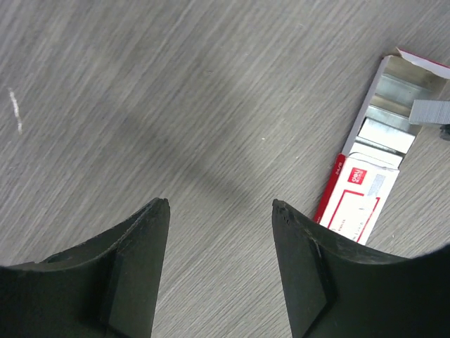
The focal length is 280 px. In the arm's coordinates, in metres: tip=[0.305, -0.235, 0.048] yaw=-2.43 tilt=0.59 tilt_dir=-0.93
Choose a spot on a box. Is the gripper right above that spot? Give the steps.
Box: pixel (382, 136)
Going straight down, the gripper lands at: (217, 183)
Offset right in the picture ≈ 0.102 m
Offset up in the picture ≈ 0.032 m
Picture right, in the arm's axes = (cos(yaw), sin(yaw)) = (cos(-2.43), sin(-2.43)) = (-0.757, -0.653)
Picture up, in the arm's axes = (-sin(yaw), cos(yaw)) = (0.653, -0.757)
Move = offset right · picture right + offset up · picture up = 0.102 · (-0.757, -0.653) + 0.032 · (0.653, -0.757) = (-0.056, -0.091) m
Goal = tip + move = (0.305, -0.235) + (-0.056, -0.091) = (0.249, -0.326) m
Distance to move = √((-0.056)² + (-0.091)²) = 0.107 m
Lined up (within 0.02 m)? 0.107 ≥ 0.02, so no
